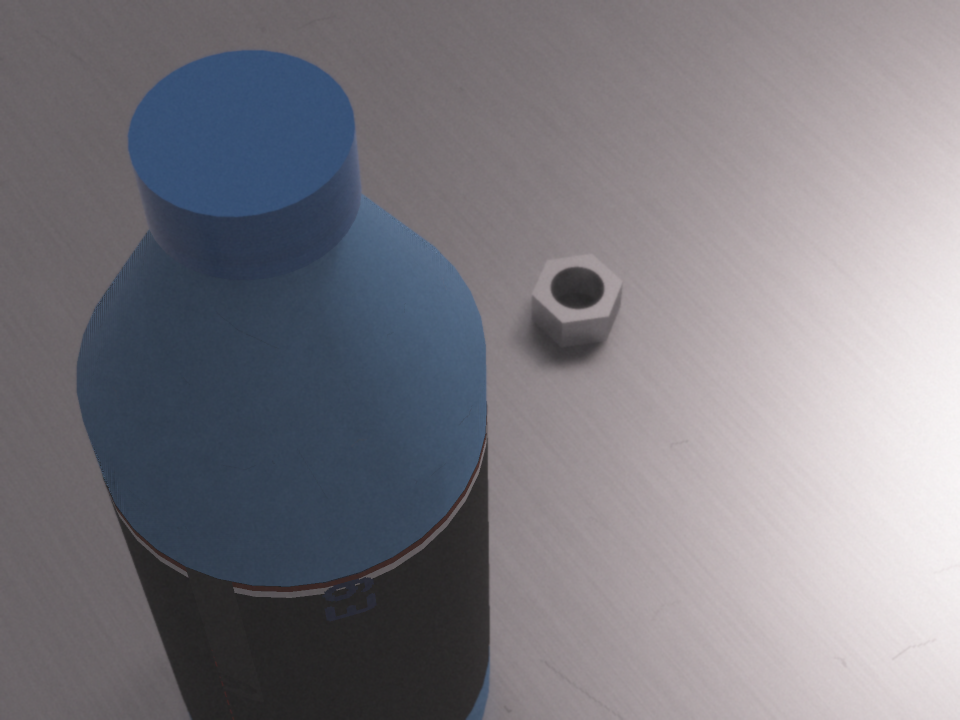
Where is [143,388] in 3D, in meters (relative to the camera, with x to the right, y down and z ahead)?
(-0.048, 0.004, 0.245)

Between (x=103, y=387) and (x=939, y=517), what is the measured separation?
0.677ft

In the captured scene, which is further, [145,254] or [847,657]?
[847,657]

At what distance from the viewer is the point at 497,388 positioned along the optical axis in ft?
1.322

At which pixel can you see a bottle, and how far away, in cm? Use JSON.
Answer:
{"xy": [291, 413], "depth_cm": 24.0}

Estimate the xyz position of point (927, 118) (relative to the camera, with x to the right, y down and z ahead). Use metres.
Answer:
(0.119, -0.064, 0.452)

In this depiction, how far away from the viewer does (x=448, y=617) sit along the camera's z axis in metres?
0.296

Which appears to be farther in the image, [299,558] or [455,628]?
[455,628]

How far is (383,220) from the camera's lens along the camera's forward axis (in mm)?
251

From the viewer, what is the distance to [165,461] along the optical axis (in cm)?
24.7

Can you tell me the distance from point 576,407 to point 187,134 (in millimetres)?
190

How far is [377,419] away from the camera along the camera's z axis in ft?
0.806

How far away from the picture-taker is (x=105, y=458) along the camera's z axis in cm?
25.5

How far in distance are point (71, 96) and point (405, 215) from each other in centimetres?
10.1

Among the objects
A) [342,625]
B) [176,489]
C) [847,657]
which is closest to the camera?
[176,489]

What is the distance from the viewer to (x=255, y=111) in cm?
22.7

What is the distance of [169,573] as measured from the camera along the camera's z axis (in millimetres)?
270

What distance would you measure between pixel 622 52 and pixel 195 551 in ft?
0.829
